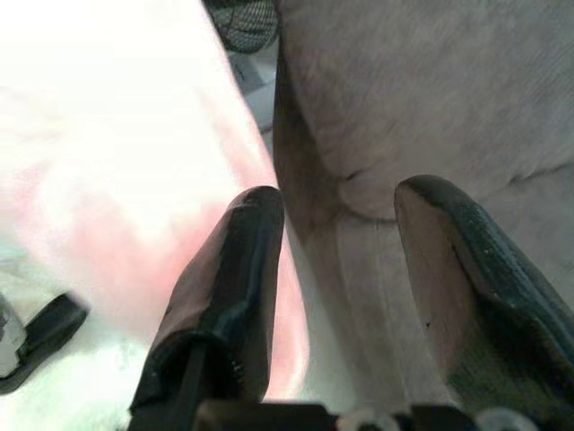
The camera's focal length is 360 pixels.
Q1. Find the distance between the spot at (420, 18) and the camera.
(A) 2.4 in
(B) 8.0 in
(C) 1.3 in
(D) 4.4 in
A1. (B)

Q2. Identify the one closer to the camera: the spot at (515, 109) or the spot at (458, 399).
(A) the spot at (515, 109)
(B) the spot at (458, 399)
A2. (B)

Q3. In terms of depth, which comes first from the camera: the spot at (245, 44) or the spot at (469, 271)?
(A) the spot at (469, 271)
(B) the spot at (245, 44)
A3. (A)

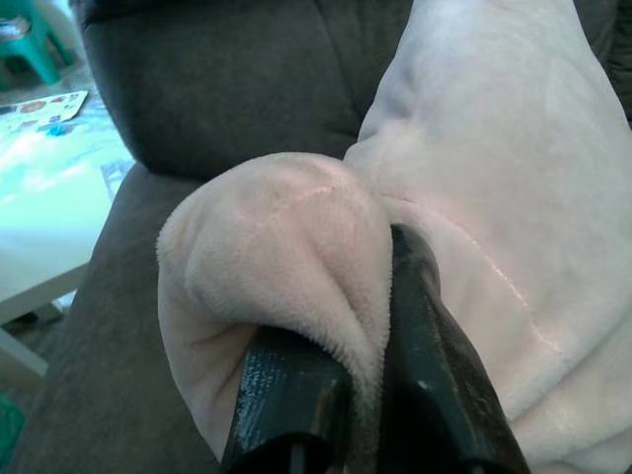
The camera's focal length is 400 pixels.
Q4. Find the distance between the spot at (125, 289) and the camera.
(A) 21.6 in
(B) 14.6 in
A4. (B)

Q5. Identify the one closer to the camera: the spot at (564, 108) or the spot at (336, 121).
(A) the spot at (564, 108)
(B) the spot at (336, 121)
A5. (A)

Q6. In terms of depth, which comes first from the camera: the spot at (292, 29) or the spot at (612, 411)?
(A) the spot at (612, 411)
(B) the spot at (292, 29)
A6. (A)

